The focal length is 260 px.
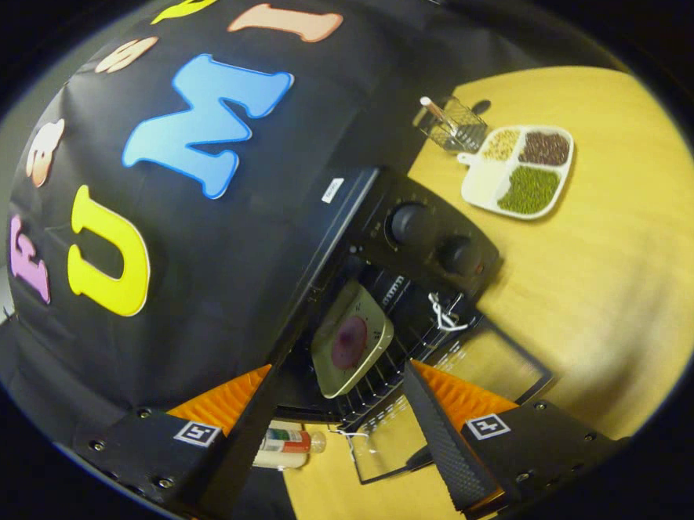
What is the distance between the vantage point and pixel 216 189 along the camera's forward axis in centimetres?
39.8

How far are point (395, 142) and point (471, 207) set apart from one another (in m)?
0.240

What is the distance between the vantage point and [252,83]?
32.4cm

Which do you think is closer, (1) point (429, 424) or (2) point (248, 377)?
(1) point (429, 424)

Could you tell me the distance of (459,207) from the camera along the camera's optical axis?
13.53 inches

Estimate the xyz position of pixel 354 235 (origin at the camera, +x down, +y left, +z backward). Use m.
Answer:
(-0.021, -0.006, -0.185)

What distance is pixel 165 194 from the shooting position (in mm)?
369

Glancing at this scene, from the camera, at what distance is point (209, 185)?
0.390m

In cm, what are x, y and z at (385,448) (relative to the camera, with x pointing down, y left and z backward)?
(27.2, -5.3, -23.0)

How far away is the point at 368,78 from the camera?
0.375 m

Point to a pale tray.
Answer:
(372, 305)

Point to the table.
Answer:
(615, 274)

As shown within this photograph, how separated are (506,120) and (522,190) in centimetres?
17.6

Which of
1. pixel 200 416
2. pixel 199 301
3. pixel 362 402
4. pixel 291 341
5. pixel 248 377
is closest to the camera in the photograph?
pixel 200 416

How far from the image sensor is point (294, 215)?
1.510ft

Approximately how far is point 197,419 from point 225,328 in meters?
0.543

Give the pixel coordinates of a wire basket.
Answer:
[461,121]

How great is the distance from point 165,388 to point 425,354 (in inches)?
32.80

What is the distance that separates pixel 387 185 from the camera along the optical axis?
0.576 feet

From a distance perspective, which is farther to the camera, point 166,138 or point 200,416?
point 166,138
